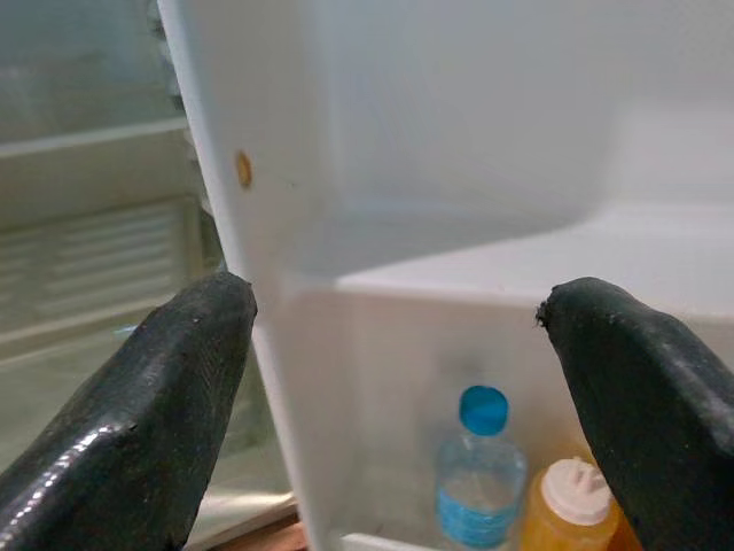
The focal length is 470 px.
### Estimate the camera's range to the white cap @ x=569, y=505. (in inches) Digits only.
9.8

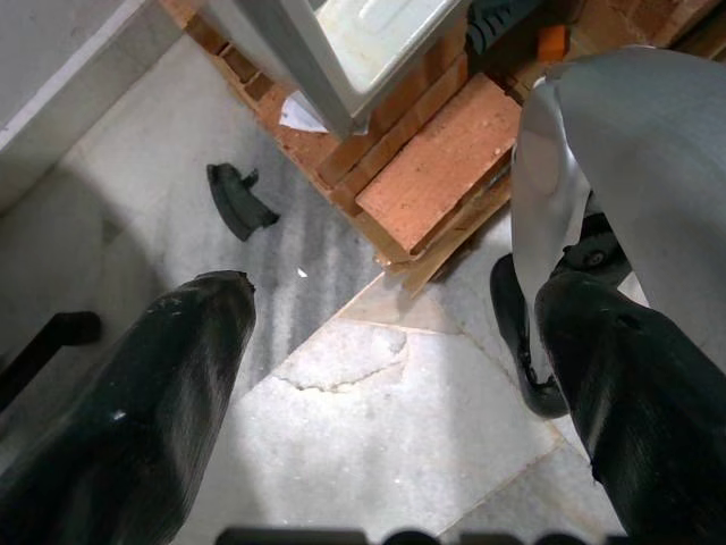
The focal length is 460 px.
### Estimate the camera's range to the black scrap @ x=237, y=198. (in inches) Digits only.
26.5

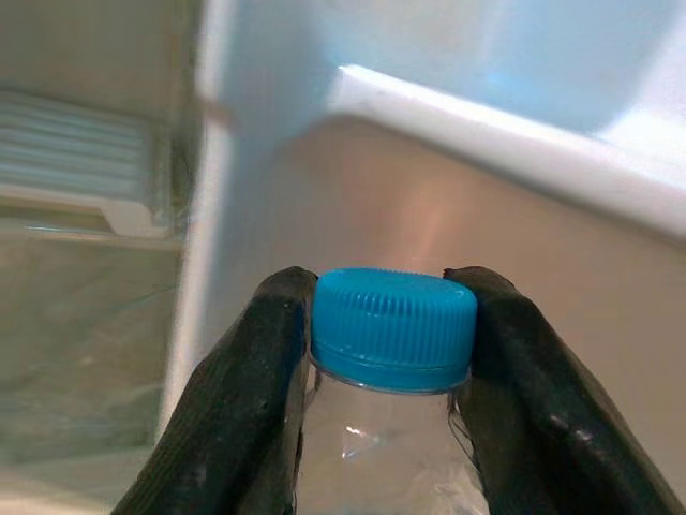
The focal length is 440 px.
### Estimate the camera's range to pixel x=490, y=367. (in inches) Digits only.
2.9

